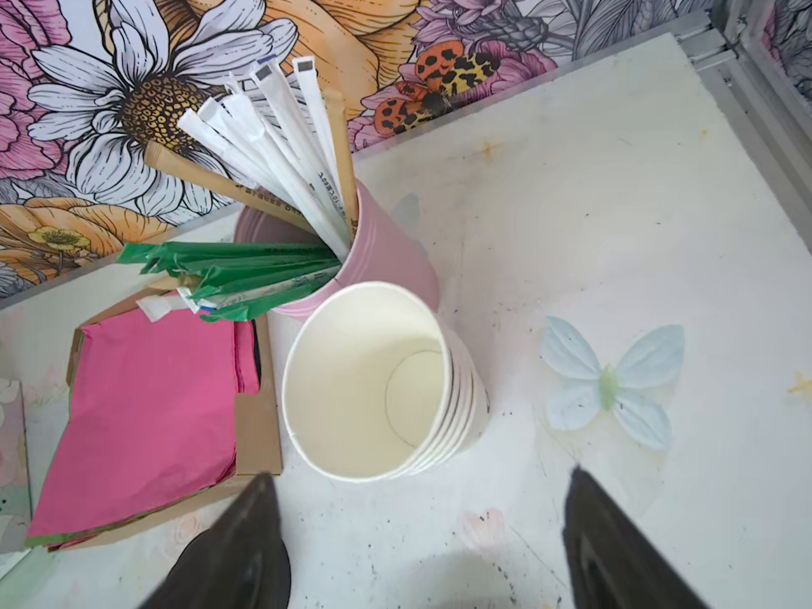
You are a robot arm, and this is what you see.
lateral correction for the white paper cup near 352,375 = left
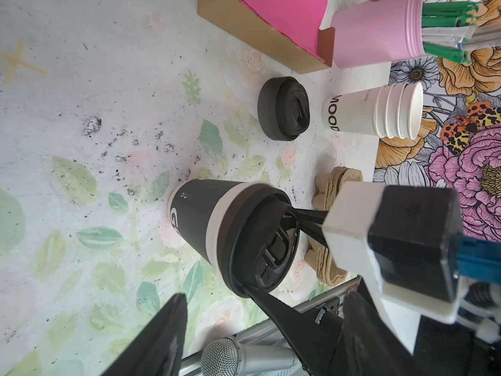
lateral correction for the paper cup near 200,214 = left
